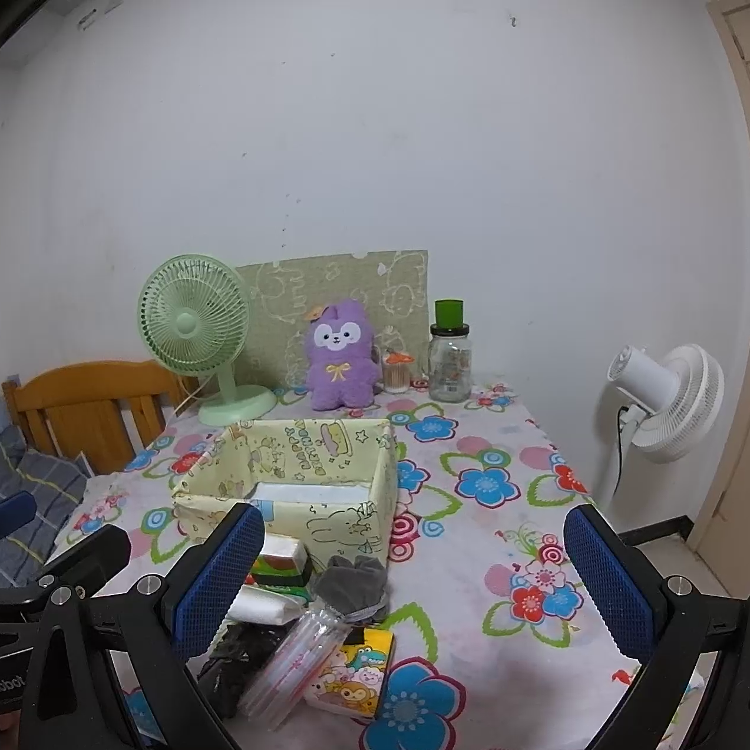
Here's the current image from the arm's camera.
Prompt: how wide the purple plush bunny at (339, 342) is?
Response: Somewhere near 0.123 meters.

Prompt: ok so the purple plush bunny at (339, 342) and the yellow cartoon-print fabric box at (313, 453), which one is further away from the camera in this shot
Response: The purple plush bunny lies farther out.

Prompt: how far is the purple plush bunny at (339, 342) from the yellow cartoon-print fabric box at (313, 453) in real life
Response: ~0.307 meters

